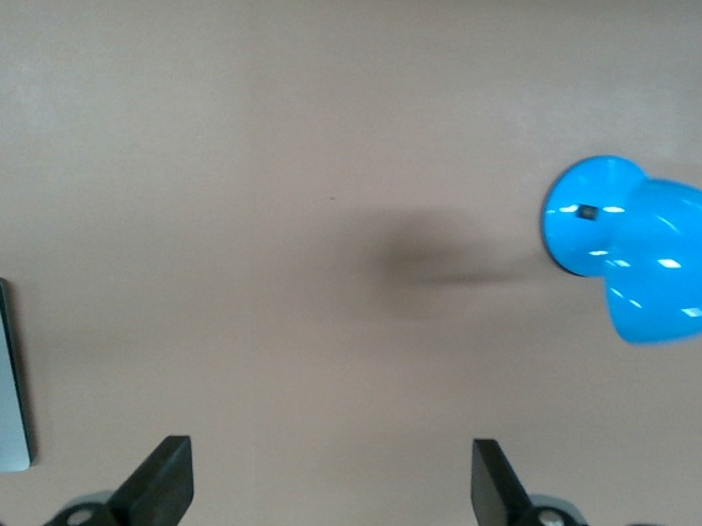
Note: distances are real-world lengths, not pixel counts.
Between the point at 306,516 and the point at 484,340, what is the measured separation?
1.014 ft

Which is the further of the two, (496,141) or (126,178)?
(496,141)

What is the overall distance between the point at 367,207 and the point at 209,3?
0.247 metres

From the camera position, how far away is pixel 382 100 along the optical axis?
496mm

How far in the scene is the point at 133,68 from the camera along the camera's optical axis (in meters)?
0.462

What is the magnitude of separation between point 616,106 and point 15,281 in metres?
0.667

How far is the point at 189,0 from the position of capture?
1.502ft

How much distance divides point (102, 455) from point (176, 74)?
41.7 cm

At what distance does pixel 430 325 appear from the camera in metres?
0.551

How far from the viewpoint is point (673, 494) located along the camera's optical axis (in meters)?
0.645

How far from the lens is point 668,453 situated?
631 millimetres

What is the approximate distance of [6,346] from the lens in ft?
1.601

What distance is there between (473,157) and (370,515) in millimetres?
455

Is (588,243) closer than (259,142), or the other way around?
(259,142)

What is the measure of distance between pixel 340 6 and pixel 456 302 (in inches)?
13.19

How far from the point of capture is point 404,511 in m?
0.597

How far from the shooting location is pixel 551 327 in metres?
0.571

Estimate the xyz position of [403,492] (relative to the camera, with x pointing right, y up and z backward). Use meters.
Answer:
(0.066, -0.290, -0.591)

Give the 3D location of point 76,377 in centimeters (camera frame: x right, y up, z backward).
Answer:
(-29.2, -12.3, -51.2)

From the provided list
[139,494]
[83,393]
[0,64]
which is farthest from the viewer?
[83,393]

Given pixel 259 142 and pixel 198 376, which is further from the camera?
pixel 198 376

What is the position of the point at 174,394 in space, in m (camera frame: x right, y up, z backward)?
(-0.195, -0.146, -0.528)

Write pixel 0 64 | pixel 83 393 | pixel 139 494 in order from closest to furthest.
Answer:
pixel 139 494
pixel 0 64
pixel 83 393
